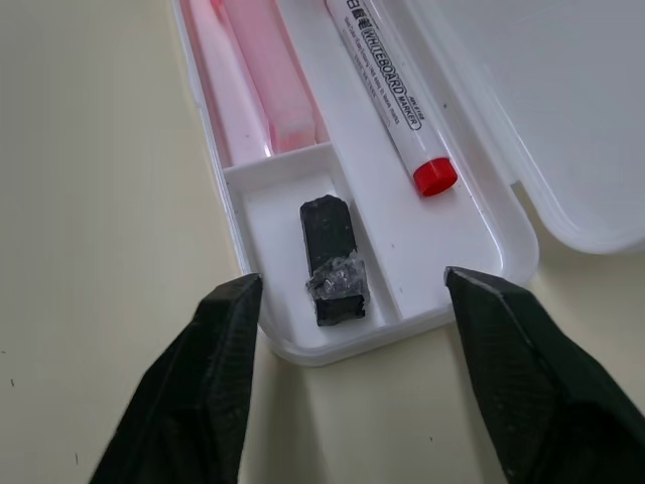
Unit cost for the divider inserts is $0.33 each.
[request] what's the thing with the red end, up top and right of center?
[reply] a whiteboard marker
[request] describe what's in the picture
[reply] An open white plastic case on a pale tabletop holds a red-capped whiteboard marker, some pink items and a small black block with clear material around it, with two dark gripper fingers in front.
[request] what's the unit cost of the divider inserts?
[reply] $0.33 each
[request] What distance separates the point at (452, 212) from the camera? Reply in plain English.
[reply] About 14.2 centimetres.
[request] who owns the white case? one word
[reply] Unknown
[request] Calculate the distance from the small black block seen at (333, 261) to the point at (215, 164). Reply in plain English.
[reply] roughly 5.9 centimetres
[request] What's the depth of the small black block seen at (333, 261) in this frame? Reply in plain English.
[reply] 11.9 centimetres.
